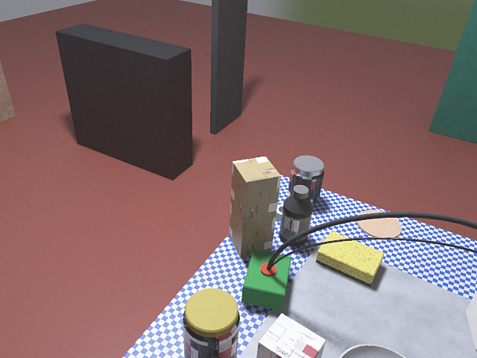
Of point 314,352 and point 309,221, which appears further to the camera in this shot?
point 309,221

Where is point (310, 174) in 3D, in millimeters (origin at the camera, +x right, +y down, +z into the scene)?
(161, -9, 932)

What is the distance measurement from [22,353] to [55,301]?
21.4 cm

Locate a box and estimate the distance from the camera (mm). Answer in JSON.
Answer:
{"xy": [253, 205], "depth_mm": 765}

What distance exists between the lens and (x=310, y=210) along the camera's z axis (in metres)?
0.829

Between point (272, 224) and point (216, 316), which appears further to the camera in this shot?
point (272, 224)

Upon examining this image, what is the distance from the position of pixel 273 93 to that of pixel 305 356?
9.277ft

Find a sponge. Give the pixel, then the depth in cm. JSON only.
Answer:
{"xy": [350, 259], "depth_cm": 80.1}

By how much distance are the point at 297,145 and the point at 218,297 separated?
2097mm

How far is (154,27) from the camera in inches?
181.01

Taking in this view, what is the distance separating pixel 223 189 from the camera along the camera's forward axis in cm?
219.5

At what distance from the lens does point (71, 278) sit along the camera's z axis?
165.7cm

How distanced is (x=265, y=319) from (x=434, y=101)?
10.251 ft

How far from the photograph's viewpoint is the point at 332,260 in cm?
80.6

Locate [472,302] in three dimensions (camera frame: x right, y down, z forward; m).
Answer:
(0.409, 0.215, 0.727)

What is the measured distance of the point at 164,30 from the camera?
454.6 cm

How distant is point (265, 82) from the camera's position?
11.334 ft

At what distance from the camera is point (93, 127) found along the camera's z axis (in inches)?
92.37

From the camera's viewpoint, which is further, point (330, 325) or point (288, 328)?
point (330, 325)
